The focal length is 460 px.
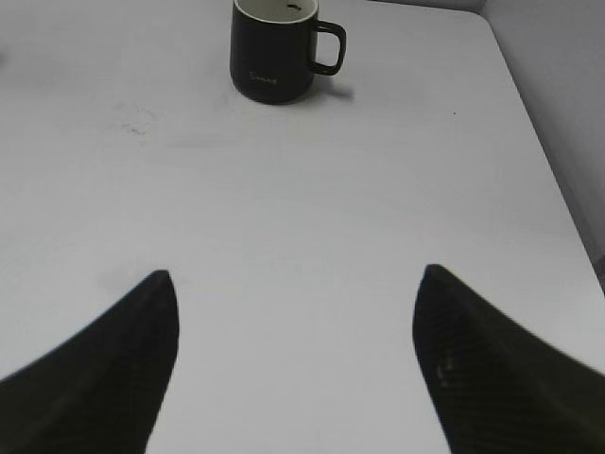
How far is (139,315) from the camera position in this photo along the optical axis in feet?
0.307

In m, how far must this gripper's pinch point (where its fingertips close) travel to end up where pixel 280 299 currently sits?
0.230

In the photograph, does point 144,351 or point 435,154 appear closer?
point 144,351

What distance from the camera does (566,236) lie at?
16.20 inches

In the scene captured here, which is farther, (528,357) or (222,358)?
(222,358)

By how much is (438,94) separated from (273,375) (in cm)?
35.6

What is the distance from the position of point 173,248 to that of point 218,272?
42mm

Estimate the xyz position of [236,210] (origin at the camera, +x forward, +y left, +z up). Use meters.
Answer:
(0.392, 0.057, -0.001)

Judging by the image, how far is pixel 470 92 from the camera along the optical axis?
52.4cm

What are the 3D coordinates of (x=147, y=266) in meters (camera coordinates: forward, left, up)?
(0.352, 0.118, -0.043)

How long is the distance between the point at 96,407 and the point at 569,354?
1.187 feet

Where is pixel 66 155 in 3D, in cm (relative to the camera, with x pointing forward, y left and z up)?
(40.9, 20.8, 4.7)

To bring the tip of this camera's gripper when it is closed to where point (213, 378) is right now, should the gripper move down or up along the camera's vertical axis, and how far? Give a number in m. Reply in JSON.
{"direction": "down", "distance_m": 0.086}

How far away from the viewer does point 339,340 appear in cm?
33.3

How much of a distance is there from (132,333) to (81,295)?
10.86 inches

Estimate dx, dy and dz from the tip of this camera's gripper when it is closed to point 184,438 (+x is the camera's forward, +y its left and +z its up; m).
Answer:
(0.164, 0.072, -0.114)

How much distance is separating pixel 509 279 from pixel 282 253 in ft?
0.609

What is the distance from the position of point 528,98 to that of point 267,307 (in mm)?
420

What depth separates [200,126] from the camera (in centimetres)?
44.8

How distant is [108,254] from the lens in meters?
0.355

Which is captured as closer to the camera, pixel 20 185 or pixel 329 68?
pixel 20 185

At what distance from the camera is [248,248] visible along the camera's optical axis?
371mm

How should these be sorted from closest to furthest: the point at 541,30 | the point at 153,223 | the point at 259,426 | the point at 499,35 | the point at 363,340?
the point at 259,426 → the point at 363,340 → the point at 153,223 → the point at 541,30 → the point at 499,35

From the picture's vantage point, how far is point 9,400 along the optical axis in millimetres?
66

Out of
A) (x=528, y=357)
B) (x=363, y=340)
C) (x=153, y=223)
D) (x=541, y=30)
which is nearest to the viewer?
(x=528, y=357)

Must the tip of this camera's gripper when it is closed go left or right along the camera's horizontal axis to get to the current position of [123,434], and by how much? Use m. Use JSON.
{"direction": "left", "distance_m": 0.032}

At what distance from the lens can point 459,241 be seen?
0.396 m
